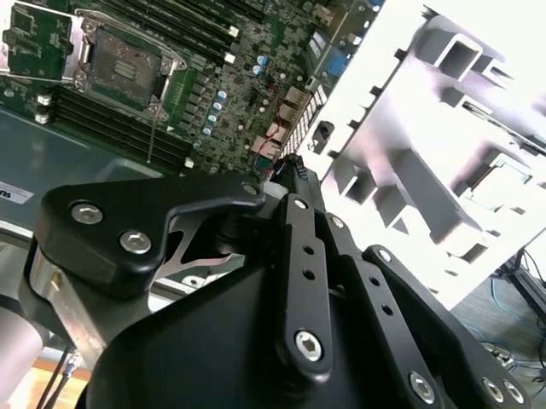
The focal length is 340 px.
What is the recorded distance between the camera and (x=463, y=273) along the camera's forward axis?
1.552ft

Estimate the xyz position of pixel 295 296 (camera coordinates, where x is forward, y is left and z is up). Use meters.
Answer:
(0.075, -0.005, -0.021)

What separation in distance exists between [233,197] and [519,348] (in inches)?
94.88

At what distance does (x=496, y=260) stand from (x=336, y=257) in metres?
0.458

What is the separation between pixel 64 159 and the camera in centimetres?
32.2

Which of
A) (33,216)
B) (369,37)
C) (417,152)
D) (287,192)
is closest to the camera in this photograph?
(287,192)

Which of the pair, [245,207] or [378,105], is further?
[378,105]

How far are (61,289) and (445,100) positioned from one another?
0.363 m

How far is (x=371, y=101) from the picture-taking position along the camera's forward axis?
0.349 metres

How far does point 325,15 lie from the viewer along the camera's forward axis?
23.7 cm

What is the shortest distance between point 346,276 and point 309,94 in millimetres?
238

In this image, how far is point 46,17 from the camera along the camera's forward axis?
29.6 centimetres

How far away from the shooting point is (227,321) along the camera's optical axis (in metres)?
0.070

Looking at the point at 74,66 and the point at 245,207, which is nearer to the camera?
the point at 245,207

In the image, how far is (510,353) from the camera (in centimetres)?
189.7

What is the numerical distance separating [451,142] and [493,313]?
1.770m

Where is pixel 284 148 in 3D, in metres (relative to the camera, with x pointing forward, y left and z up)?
(0.316, -0.012, 0.050)

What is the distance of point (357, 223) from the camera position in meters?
0.432

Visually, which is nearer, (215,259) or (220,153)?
(215,259)

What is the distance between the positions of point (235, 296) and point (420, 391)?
0.042m

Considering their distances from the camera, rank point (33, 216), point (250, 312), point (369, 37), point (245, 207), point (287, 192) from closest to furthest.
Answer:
point (250, 312)
point (245, 207)
point (287, 192)
point (369, 37)
point (33, 216)

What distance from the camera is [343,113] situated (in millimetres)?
184

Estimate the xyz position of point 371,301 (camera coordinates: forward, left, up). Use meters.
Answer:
(0.086, -0.026, -0.025)
